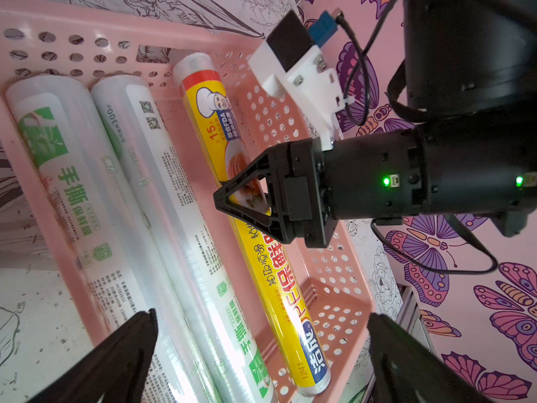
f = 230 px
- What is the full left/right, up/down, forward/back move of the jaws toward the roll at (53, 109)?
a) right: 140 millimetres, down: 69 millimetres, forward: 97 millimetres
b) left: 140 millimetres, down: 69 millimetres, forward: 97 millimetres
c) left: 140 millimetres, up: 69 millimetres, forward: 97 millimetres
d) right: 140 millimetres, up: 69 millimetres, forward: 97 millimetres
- c
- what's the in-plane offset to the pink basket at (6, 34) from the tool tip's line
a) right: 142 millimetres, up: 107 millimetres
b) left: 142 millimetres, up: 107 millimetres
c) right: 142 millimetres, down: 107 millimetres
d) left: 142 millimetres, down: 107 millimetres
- b
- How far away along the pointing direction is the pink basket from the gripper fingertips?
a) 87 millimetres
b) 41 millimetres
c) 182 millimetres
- a
